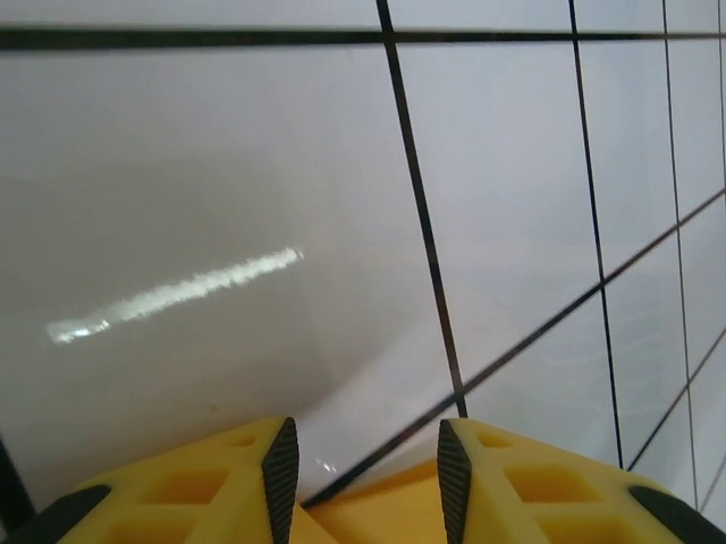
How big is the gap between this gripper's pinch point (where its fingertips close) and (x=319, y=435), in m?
0.014

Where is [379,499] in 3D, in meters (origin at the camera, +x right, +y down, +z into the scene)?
(0.005, 0.057, 0.114)

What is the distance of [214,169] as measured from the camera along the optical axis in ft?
0.279

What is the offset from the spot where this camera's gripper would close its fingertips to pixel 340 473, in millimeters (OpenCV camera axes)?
(-6, 13, 13)

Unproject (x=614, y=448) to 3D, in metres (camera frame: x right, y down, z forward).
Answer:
(0.118, 0.081, 0.207)

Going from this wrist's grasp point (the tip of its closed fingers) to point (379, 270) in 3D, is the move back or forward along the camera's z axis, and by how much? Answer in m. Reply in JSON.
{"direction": "forward", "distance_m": 0.019}

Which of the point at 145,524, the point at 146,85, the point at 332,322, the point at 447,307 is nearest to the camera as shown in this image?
the point at 145,524

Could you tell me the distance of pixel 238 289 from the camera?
0.089 m

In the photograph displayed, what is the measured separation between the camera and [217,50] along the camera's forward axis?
0.084 m

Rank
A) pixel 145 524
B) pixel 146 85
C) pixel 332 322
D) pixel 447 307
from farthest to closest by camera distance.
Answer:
1. pixel 447 307
2. pixel 332 322
3. pixel 146 85
4. pixel 145 524

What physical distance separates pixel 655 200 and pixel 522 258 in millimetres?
126

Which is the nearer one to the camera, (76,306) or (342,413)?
(76,306)

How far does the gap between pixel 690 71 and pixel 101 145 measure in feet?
1.009

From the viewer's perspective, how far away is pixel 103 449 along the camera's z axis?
75mm

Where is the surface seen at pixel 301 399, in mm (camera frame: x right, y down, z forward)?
(-13, 28, 99)

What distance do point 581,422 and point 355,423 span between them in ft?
0.400

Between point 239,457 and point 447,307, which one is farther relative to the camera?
point 447,307

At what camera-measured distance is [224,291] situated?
0.087 metres

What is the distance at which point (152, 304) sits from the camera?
0.259ft

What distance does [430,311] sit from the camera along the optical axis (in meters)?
0.124

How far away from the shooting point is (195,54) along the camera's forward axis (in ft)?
0.269

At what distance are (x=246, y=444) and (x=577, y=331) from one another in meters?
0.147

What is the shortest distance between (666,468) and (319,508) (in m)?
0.244

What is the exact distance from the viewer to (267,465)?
0.233ft

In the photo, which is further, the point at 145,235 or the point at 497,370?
the point at 497,370

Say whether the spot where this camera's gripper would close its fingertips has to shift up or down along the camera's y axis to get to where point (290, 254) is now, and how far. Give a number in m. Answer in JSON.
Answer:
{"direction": "up", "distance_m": 0.039}
